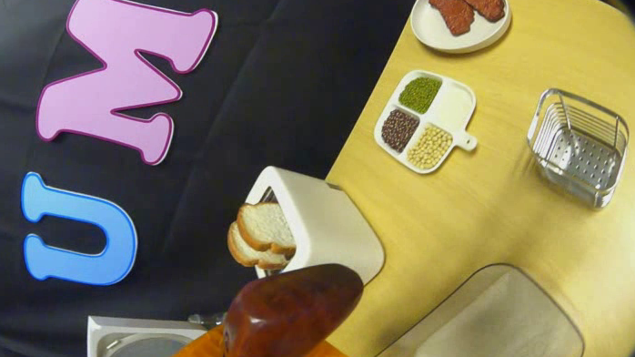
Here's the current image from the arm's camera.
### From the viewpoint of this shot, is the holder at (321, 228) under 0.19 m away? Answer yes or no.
No.

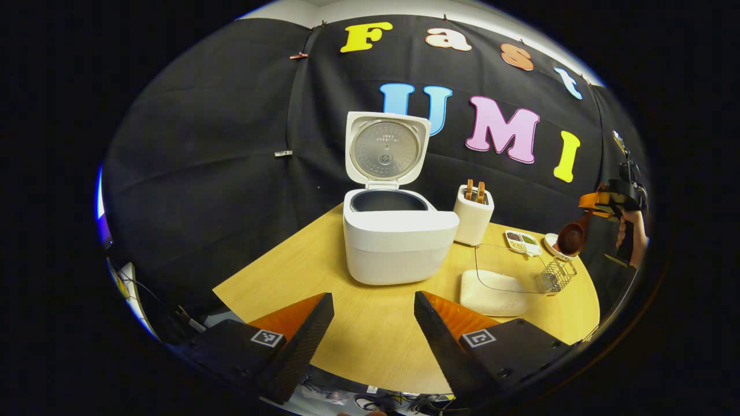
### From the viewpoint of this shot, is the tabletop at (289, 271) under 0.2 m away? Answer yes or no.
No.

